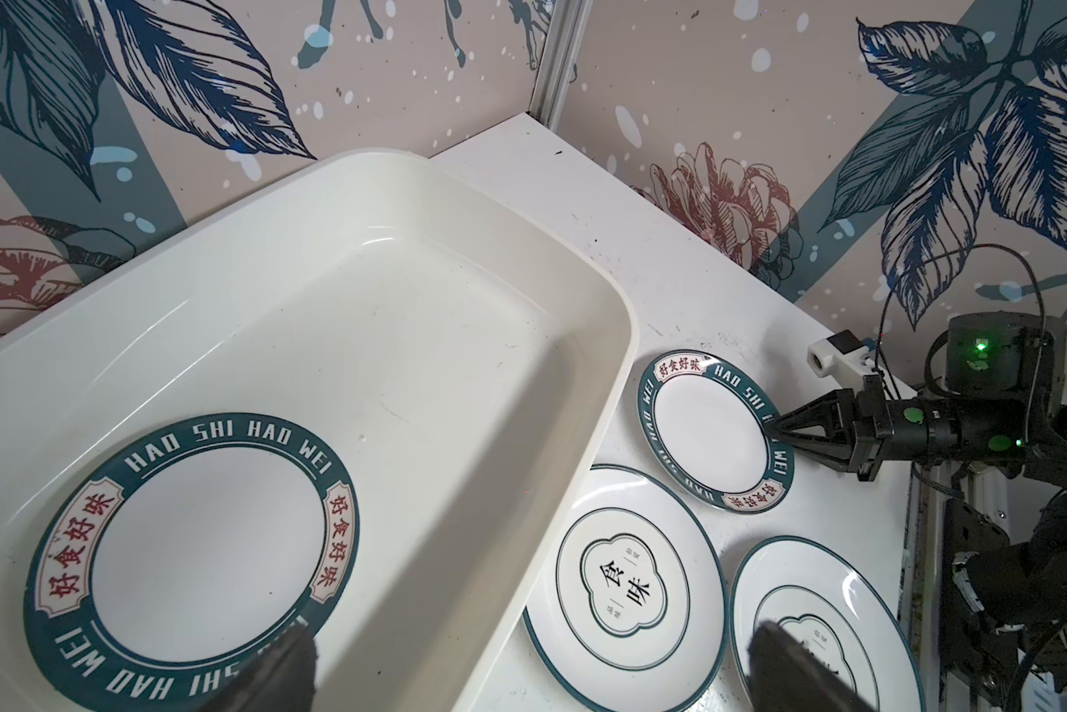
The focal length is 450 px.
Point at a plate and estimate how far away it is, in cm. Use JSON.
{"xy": [624, 610], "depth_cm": 35.8}
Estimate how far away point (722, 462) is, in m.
0.465
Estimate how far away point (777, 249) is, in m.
0.680
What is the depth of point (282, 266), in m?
0.400
